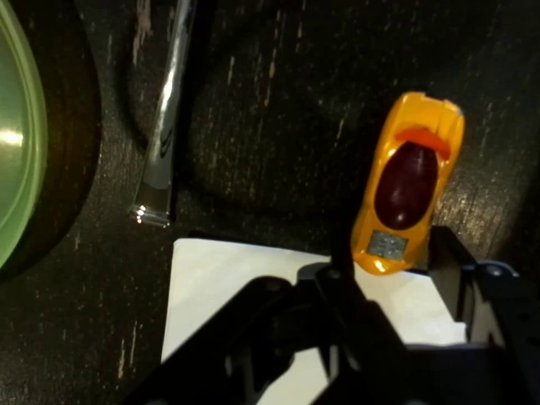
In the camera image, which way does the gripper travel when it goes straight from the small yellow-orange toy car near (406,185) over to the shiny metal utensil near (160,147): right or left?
left
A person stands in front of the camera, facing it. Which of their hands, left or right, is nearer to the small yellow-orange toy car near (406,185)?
left
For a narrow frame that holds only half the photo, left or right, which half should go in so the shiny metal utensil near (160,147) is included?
left
